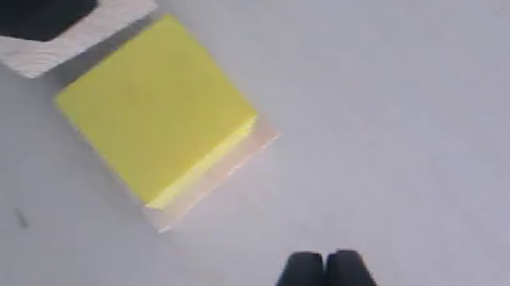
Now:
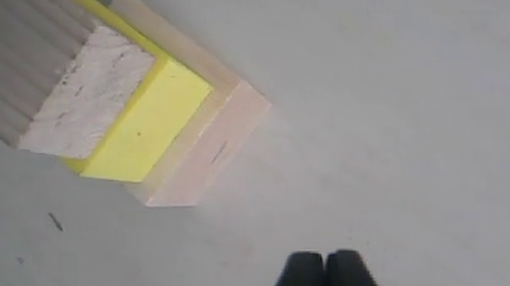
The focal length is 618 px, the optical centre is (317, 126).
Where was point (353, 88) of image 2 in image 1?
[347, 148]
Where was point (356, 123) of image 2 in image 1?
[343, 180]
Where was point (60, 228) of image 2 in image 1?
[24, 225]
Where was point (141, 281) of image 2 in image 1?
out of view
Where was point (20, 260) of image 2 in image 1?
out of view
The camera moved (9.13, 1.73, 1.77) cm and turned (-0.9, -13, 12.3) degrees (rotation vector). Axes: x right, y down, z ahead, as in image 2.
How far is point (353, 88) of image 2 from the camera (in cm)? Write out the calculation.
Same point in image 1: (347, 148)
Lens distortion: small
Without the rotation = (347, 148) rotated by (0.9, 13, -12.3) degrees = (494, 116)
Shift in x = 494 - 353 = 141 px
Pixels from centre = 494 - 317 = 177 px
Depth = (focal length * move right - pixels from centre * move ahead) / shift = (618 * 9.13 - 177 * 1.77) / 141 = (5642.34 - 313.29) / 141 = 5329.05 / 141 = 37.8 cm
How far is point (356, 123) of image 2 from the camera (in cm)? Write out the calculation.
Same point in image 1: (343, 180)
Lens distortion: small
Without the rotation = (343, 180) rotated by (0.9, 13, -12.3) degrees = (497, 150)
Shift in x = 497 - 356 = 141 px
Pixels from centre = 497 - 317 = 180 px
Depth = (focal length * move right - pixels from centre * move ahead) / shift = (618 * 9.13 - 180 * 1.77) / 141 = (5642.34 - 318.6) / 141 = 5323.74 / 141 = 37.8 cm
